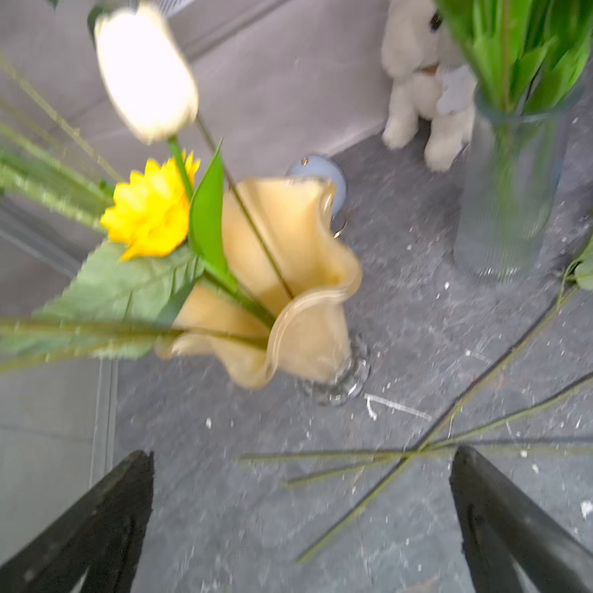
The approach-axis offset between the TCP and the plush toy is 38.4 cm.
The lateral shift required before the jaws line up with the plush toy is 13.8 cm to the right.
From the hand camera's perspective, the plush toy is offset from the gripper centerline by 13.1 cm up.
